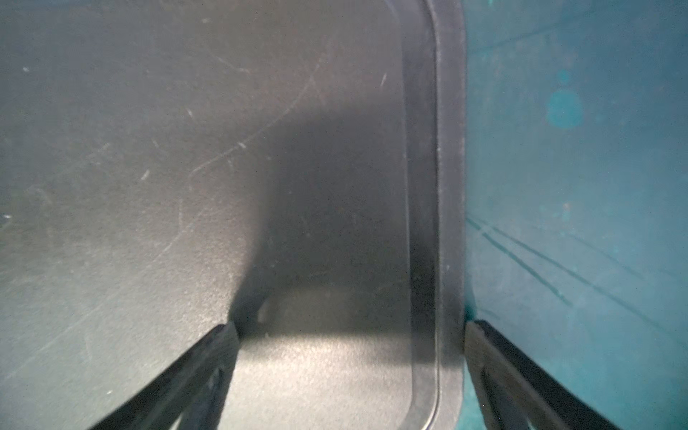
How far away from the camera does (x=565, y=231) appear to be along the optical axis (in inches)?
3.53

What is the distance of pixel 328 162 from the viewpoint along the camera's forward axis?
3.40 inches

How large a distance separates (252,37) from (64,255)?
0.106m

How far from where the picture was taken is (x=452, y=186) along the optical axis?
0.087 m

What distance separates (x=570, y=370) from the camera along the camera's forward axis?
0.321ft

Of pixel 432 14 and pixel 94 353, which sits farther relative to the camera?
pixel 94 353

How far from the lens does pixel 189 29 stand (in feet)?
0.262

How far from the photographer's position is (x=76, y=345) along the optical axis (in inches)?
3.93

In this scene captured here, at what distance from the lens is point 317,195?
0.088m

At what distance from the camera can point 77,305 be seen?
9.7 cm

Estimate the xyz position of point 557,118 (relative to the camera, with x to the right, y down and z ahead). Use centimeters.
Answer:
(7.5, -2.9, 8.4)

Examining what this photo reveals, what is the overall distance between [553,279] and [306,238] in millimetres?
95

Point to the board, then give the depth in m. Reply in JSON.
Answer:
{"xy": [149, 186], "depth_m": 0.089}

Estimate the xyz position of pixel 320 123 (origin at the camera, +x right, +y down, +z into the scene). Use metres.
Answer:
(-0.008, -0.027, 0.084)

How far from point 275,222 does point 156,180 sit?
1.78 inches

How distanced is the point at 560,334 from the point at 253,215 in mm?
128
